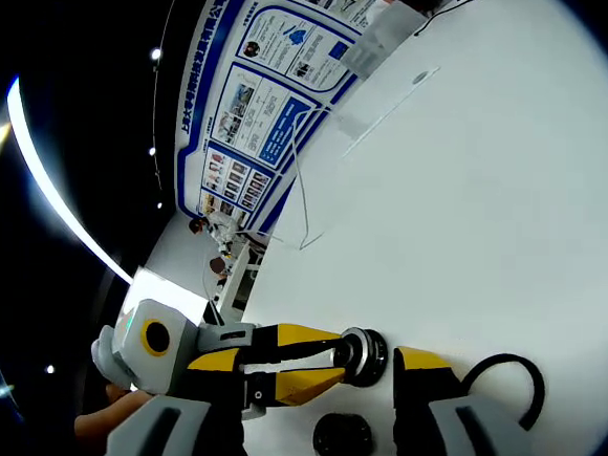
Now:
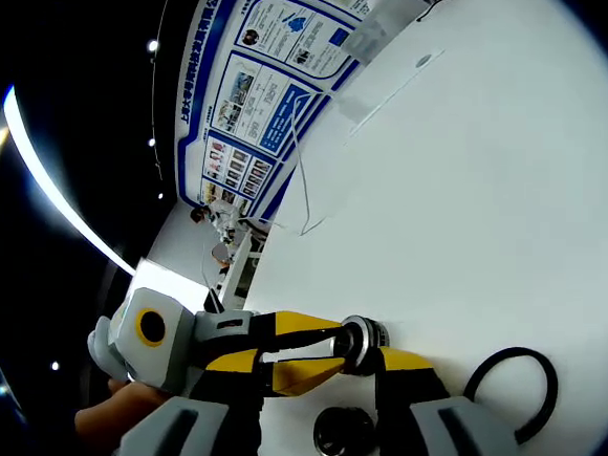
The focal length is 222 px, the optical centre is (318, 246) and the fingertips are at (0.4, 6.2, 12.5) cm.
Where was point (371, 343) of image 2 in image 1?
[370, 354]
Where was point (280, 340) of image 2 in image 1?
[282, 351]
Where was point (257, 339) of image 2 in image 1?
[259, 350]
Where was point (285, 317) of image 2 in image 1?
[287, 329]
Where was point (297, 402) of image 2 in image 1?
[298, 411]
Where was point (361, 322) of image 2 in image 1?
[360, 333]
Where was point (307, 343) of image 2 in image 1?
[308, 354]
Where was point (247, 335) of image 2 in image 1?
[250, 347]
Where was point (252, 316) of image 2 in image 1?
[254, 328]
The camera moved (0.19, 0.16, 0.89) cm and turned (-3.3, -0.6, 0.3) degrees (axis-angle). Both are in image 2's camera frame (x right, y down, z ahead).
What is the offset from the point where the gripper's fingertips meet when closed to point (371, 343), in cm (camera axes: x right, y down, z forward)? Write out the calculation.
Match in image 1: (370, 354)
Lens distortion: too large to triangulate
Estimated depth ~ 12.5 cm
Right of the camera ~ 3.2 cm
Down from the camera ~ 6.0 cm
From the fingertips = (right, down, depth) - fingertips = (3.2, 6.0, 12.5) - (0.4, 6.2, 12.5) = (2.8, -0.2, 0.0) cm
If I closed now, would that point be between the fingertips? maybe
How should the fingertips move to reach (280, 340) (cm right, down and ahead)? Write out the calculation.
Match in image 1: (282, 351)
Lens distortion: small
Corrected for the turn = (282, 351) rotated by (3.3, 0.6, -0.3) degrees = (286, 336)
Parallax in x = 286 - 280 = 6 px, too small to triangulate
Estimated depth ~ 14.4 cm
Right of the camera ~ -2.7 cm
Down from the camera ~ 6.5 cm
From the fingertips = (right, down, depth) - fingertips = (-2.7, 6.5, 14.4) - (0.4, 6.2, 12.5) = (-3.1, 0.3, 1.9) cm
If I closed now, would that point be between the fingertips? no
